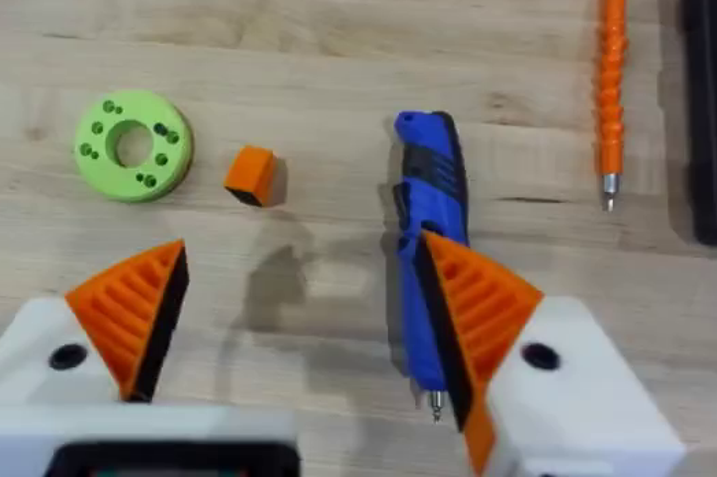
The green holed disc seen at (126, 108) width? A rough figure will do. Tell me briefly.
roughly 91 mm

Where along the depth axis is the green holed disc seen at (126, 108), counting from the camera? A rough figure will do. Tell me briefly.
Looks like 394 mm.

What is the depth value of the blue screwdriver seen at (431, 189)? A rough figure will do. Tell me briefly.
363 mm.

